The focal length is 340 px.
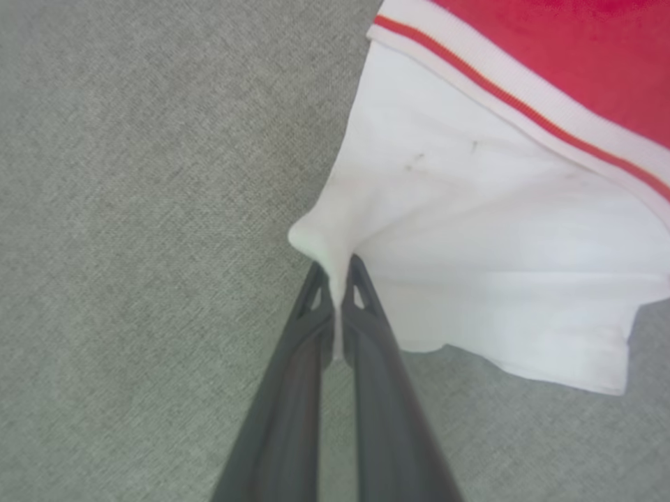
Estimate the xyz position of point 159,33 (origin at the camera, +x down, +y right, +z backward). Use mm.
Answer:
(-91, -73, -139)

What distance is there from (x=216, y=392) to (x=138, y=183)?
8.8 centimetres

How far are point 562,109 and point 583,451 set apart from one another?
0.427 ft

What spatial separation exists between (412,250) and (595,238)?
6.6 centimetres

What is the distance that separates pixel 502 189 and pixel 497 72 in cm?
4.6

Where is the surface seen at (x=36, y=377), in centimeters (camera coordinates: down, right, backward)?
(5.3, -12.4, -14.2)

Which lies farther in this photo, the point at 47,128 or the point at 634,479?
the point at 47,128

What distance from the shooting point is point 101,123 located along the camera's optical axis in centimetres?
14.1

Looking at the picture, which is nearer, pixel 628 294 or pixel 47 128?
pixel 628 294

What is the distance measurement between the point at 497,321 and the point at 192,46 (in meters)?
0.163

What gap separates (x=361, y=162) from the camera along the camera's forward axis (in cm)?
13.0

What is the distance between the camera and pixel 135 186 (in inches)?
5.42

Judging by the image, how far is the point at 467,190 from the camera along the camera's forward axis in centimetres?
13.0

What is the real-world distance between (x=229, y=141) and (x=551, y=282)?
0.134 metres

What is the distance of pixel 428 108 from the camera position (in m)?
0.130

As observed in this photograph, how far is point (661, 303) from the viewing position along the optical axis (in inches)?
4.63

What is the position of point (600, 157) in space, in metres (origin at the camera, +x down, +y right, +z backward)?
(-0.036, 0.103, -0.125)

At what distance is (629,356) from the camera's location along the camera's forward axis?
0.119m

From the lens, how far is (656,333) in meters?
0.118

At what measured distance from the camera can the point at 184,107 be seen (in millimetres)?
136
